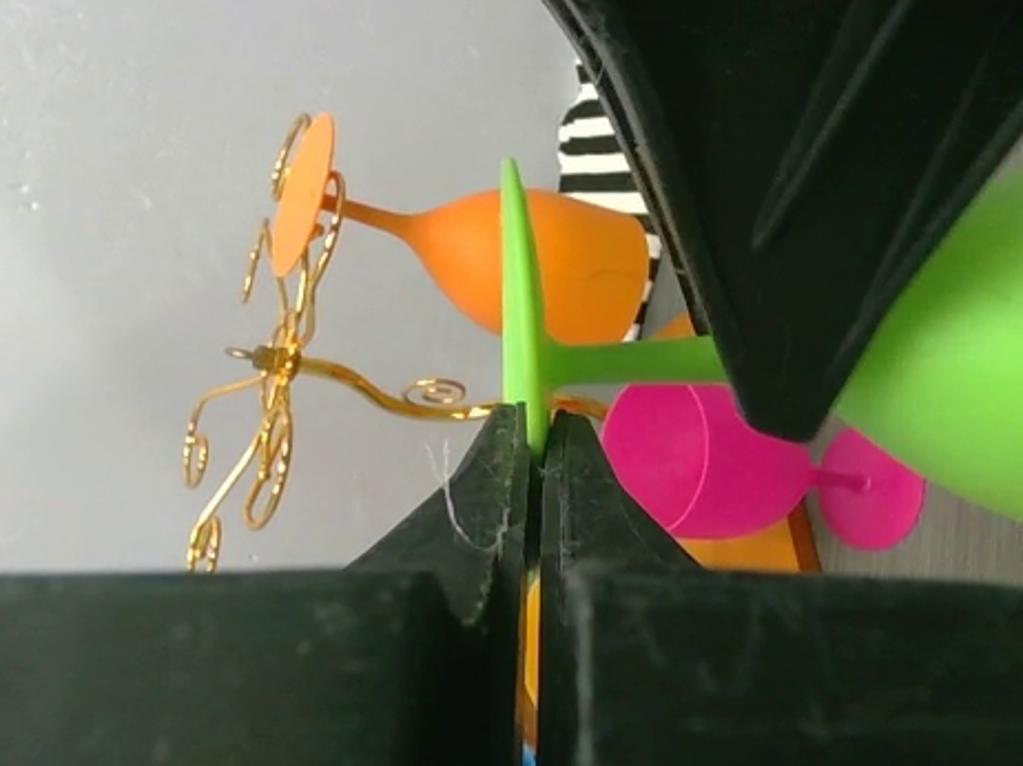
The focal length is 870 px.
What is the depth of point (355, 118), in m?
0.801
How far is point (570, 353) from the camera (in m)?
0.151
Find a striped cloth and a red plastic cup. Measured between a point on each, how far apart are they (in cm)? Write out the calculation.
Striped cloth: at (596, 173), depth ~ 81.6 cm
Red plastic cup: at (714, 479), depth ~ 38.9 cm
Offset across the image ~ 21.4 cm
Depth offset = 81.6 - 38.9 = 42.7 cm
Total distance = sqrt(offset across the image**2 + depth offset**2) = sqrt(21.4**2 + 42.7**2) = 47.8 cm
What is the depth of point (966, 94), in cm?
12.1
